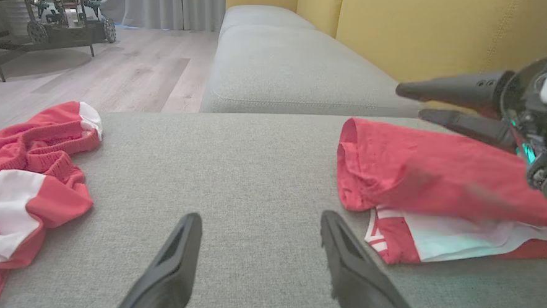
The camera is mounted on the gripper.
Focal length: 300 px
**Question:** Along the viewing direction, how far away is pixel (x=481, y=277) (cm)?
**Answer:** That's 25.6 centimeters.

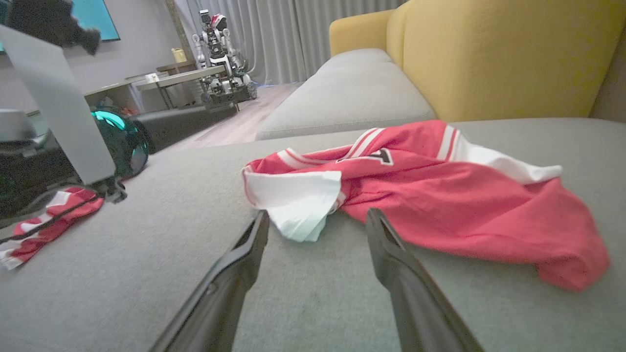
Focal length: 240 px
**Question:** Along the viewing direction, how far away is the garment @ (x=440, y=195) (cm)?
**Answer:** That's 21.1 centimeters.

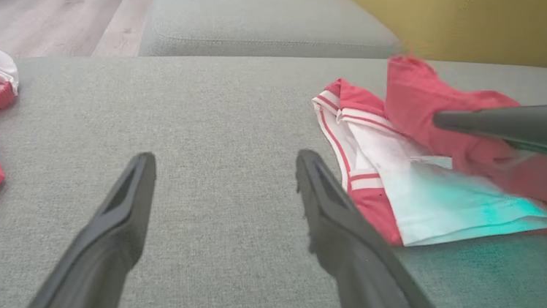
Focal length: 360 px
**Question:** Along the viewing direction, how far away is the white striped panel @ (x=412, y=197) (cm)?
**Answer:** That's 28.7 centimeters.

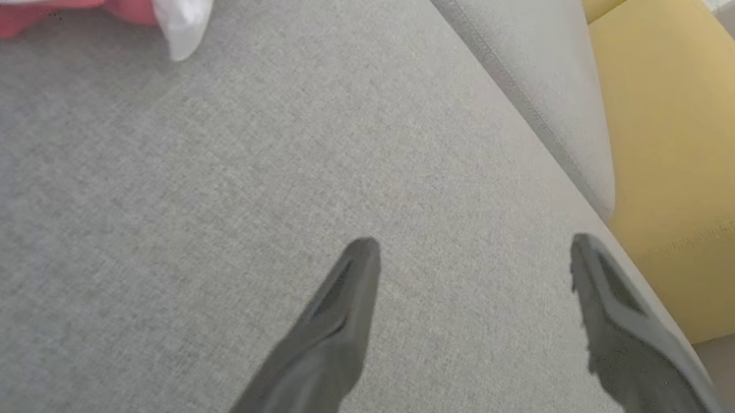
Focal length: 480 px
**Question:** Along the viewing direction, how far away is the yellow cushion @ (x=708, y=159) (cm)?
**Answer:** That's 75.5 centimeters.

